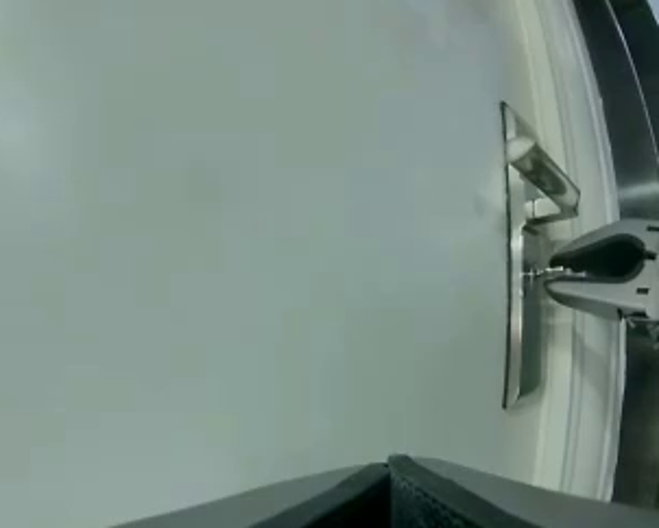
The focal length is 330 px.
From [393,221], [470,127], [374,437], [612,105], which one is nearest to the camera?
[374,437]

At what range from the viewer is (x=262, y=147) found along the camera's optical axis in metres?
0.185

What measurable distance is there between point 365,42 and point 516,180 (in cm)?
20.7

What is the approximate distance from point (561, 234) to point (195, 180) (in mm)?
378

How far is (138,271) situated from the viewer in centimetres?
14.5

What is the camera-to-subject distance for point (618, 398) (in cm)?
31.9

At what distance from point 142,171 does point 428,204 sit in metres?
0.192

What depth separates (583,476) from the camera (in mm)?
270

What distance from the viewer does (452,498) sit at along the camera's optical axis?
0.068m

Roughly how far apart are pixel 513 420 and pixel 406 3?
1.404 feet

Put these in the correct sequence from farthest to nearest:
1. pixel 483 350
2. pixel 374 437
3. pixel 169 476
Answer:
1. pixel 483 350
2. pixel 374 437
3. pixel 169 476

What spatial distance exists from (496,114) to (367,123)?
20.0 cm

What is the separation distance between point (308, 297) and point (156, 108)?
129mm

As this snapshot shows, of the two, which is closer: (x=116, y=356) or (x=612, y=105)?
(x=116, y=356)

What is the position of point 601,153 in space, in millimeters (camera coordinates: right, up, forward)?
(392, 177, 380)

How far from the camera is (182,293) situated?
0.153 metres

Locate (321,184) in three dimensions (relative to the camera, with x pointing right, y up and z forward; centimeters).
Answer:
(-0.5, 4.9, 20.1)

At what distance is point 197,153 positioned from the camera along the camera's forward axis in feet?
0.545

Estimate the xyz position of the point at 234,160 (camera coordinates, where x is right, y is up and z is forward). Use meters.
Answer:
(-0.051, 0.056, 0.175)

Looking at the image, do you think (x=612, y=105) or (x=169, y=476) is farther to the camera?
(x=612, y=105)

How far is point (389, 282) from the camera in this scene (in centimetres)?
21.6

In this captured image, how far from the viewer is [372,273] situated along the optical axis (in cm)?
21.0

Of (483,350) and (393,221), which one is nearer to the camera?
(393,221)
